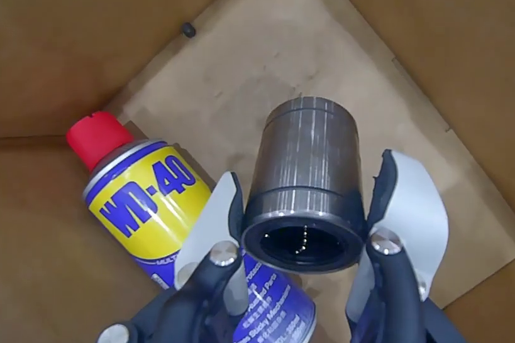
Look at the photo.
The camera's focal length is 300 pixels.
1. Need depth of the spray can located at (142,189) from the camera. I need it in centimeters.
Maybe 16.7 centimeters.
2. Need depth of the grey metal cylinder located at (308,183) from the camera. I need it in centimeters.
Maybe 10.4 centimeters.
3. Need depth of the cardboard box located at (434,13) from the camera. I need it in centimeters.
Maybe 13.9 centimeters.
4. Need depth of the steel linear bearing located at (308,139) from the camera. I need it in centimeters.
Maybe 11.6 centimeters.
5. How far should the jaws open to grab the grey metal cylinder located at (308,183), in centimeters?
Around 4.2 centimeters across.
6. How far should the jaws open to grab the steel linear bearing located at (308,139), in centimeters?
4.1 centimeters or so.
